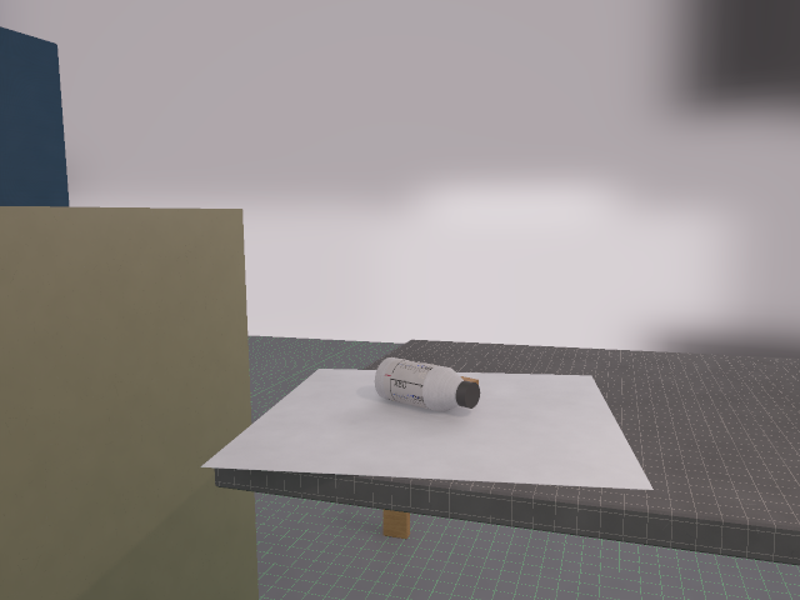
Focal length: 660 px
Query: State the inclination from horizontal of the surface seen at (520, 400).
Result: around 0 degrees
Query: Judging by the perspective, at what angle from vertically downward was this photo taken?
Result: around 83 degrees
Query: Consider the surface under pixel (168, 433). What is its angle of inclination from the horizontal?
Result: around 90 degrees
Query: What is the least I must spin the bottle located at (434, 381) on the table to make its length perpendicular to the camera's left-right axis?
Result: around 48 degrees
